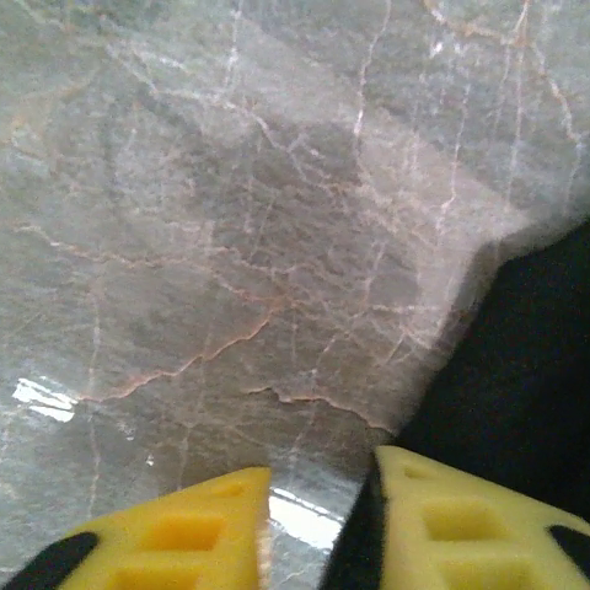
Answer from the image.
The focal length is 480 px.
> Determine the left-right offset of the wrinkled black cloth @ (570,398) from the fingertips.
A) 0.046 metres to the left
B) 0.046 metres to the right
B) 0.046 metres to the right
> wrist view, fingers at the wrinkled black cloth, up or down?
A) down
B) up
B) up
